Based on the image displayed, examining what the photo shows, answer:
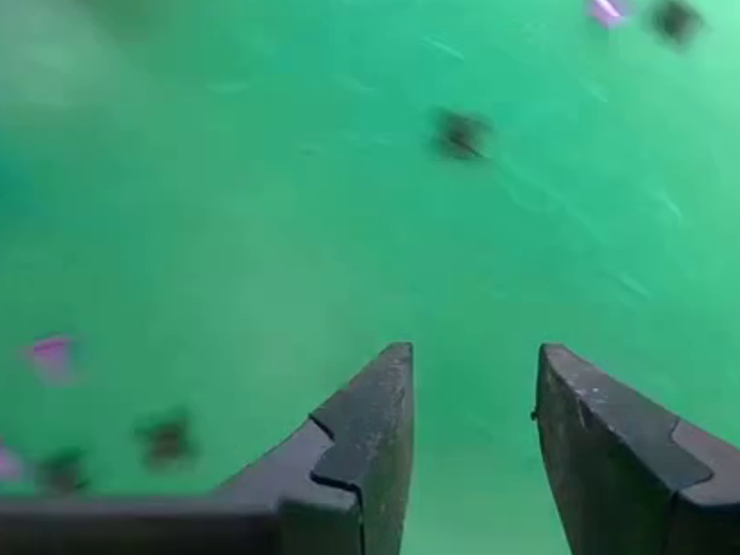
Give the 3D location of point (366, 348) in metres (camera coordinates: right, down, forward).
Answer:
(-0.001, 0.036, 0.303)

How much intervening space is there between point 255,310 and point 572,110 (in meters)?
0.20

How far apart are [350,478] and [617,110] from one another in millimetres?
308

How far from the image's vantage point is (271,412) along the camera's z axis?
0.30 m

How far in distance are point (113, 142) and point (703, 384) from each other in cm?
33.9

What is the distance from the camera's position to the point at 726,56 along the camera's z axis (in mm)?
311

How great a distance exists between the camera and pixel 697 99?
309 millimetres

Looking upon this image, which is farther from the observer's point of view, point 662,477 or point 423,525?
point 423,525

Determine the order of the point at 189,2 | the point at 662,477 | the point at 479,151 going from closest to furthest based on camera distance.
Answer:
the point at 662,477, the point at 479,151, the point at 189,2

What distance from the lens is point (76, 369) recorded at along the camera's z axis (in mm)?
314

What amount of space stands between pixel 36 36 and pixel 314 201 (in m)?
0.18

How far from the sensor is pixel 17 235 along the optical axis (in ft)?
1.08

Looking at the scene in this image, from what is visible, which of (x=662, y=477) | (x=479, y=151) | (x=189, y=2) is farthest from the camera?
(x=189, y=2)

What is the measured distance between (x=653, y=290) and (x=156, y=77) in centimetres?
29.4

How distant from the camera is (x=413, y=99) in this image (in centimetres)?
32.3

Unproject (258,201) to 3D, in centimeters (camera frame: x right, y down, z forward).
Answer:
(-5.8, -4.1, 32.1)

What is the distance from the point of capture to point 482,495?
0.29 meters

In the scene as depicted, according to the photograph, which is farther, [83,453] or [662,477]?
[83,453]

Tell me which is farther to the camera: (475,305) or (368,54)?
(368,54)

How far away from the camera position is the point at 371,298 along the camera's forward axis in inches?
12.09

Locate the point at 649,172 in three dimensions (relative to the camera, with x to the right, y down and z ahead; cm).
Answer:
(15.3, -5.7, 30.5)

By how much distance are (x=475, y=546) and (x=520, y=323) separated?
113mm

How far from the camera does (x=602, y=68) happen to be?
0.32 metres
